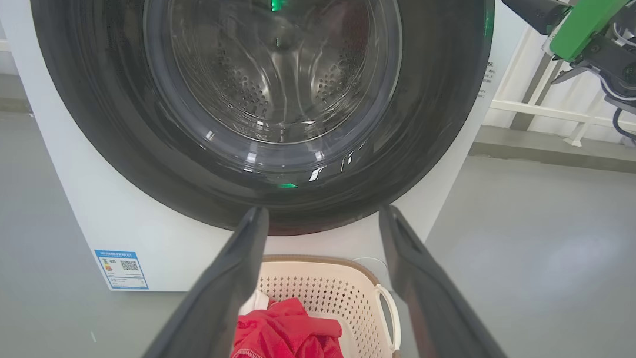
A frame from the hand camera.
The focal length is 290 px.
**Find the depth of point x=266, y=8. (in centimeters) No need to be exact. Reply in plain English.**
In this image, the depth of point x=266, y=8 is roughly 32 centimetres.

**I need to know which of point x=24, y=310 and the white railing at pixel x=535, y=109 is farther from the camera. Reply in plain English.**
Of point x=24, y=310 and the white railing at pixel x=535, y=109, the more remote from the camera is the white railing at pixel x=535, y=109.

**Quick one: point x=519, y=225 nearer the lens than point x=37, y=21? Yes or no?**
no

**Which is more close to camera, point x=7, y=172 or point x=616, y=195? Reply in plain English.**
In the comparison between point x=7, y=172 and point x=616, y=195, the closer to the camera is point x=7, y=172.

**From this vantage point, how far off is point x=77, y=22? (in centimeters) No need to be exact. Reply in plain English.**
The z-distance from the camera to point x=77, y=22 is 26 centimetres.

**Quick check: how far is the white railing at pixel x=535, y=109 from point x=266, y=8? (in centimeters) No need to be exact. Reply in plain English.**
In the real scene, the white railing at pixel x=535, y=109 and point x=266, y=8 are separated by 144 centimetres, point to point.

